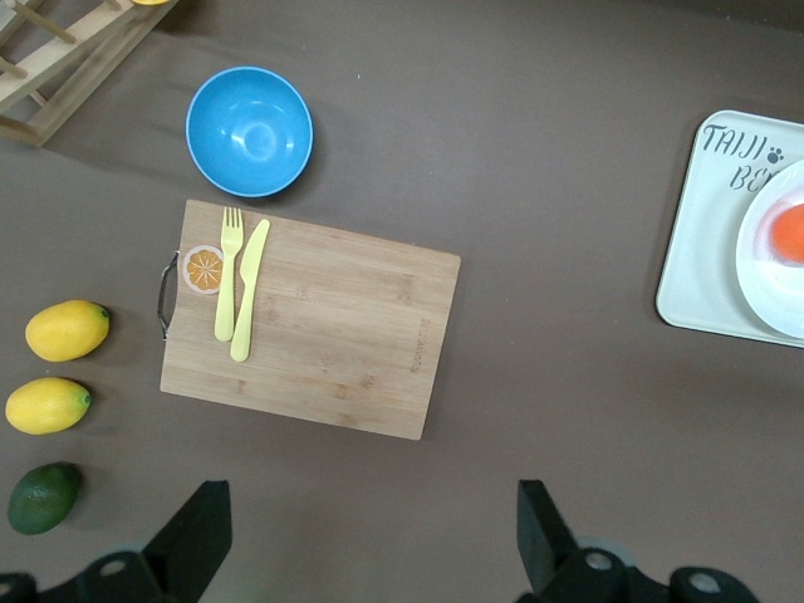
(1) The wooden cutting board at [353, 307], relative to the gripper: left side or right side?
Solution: left
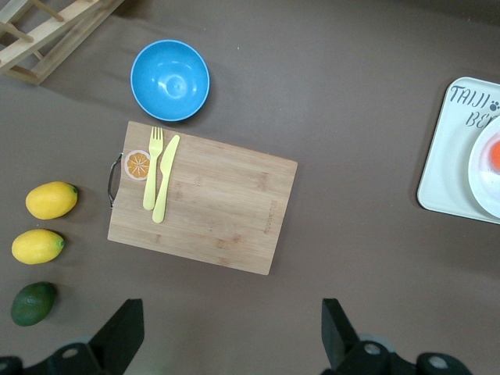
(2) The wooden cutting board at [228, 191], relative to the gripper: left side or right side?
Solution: left
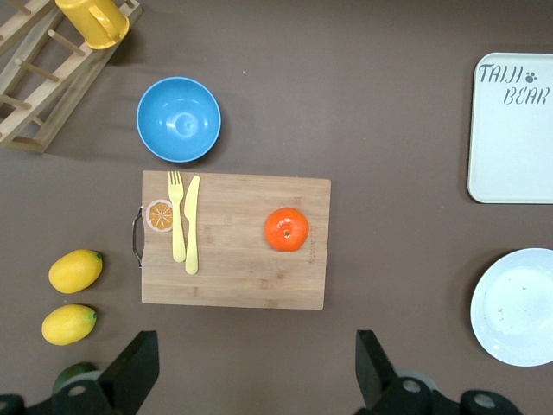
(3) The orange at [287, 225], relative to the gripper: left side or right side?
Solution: right
